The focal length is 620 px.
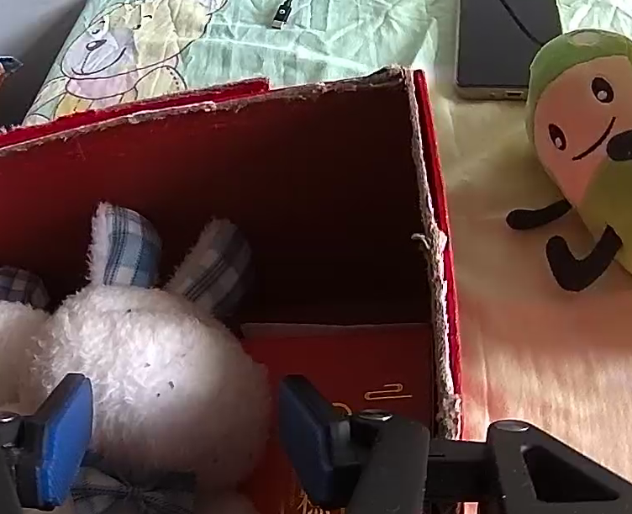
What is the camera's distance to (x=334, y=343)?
0.779ft

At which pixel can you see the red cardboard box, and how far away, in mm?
(429,193), 168 mm

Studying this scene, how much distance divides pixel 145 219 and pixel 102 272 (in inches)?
1.24

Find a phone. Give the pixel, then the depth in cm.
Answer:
(509,24), 39.1 cm

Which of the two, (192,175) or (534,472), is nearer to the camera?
(534,472)

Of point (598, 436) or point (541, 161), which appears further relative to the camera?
point (541, 161)

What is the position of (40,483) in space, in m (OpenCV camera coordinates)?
(-0.043, 0.037, 0.089)

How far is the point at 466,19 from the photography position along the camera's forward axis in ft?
1.32

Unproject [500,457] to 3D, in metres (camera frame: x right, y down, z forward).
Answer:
(0.028, 0.029, 0.085)

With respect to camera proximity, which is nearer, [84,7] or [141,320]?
[141,320]

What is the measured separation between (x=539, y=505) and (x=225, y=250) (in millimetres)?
191

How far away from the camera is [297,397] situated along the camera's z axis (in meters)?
0.12

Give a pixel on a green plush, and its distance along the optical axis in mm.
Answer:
(614, 159), 230 mm

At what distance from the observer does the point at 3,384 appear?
19.1 cm

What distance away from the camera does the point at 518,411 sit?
253 mm

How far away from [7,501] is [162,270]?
0.20 metres

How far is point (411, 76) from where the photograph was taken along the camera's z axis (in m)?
0.19

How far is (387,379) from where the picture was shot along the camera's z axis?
224 mm

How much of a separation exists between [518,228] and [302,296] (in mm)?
115

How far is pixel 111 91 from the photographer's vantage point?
459 millimetres
